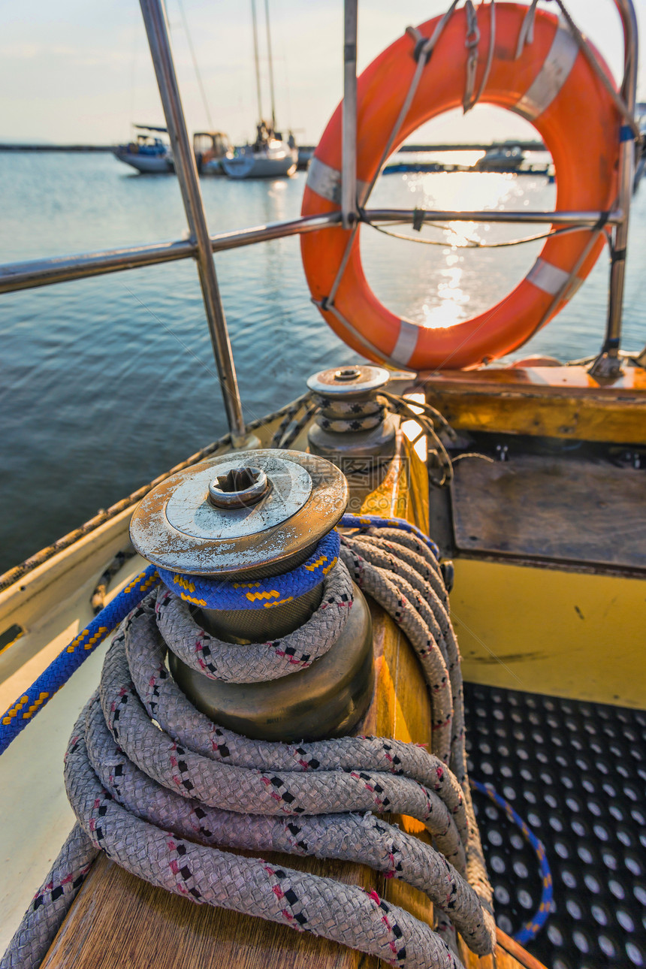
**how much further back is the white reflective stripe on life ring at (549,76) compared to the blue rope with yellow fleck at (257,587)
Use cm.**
78.1 cm

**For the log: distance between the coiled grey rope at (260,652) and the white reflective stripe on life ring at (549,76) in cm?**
123.9 cm

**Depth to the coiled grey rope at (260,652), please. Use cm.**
31.4 cm

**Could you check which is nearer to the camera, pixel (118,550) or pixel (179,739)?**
Pixel (179,739)

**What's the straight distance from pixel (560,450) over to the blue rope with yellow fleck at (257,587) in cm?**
91.1 cm

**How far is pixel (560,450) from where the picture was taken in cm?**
108.0 cm

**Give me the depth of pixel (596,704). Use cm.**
85.8 cm

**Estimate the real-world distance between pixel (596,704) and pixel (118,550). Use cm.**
71.0 cm

